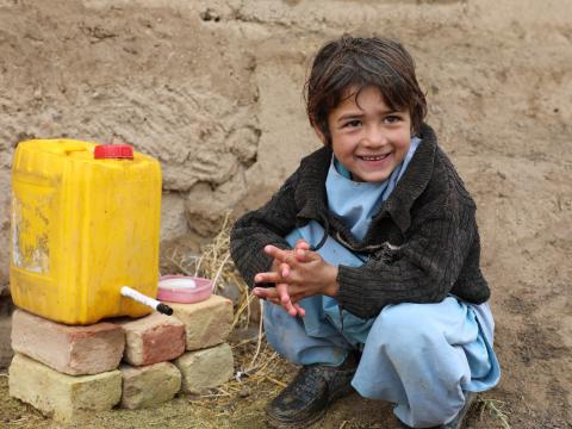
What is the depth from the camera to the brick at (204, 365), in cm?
301.0
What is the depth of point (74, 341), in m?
2.730
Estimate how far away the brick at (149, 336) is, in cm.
284.4
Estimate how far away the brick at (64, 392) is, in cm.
274.4
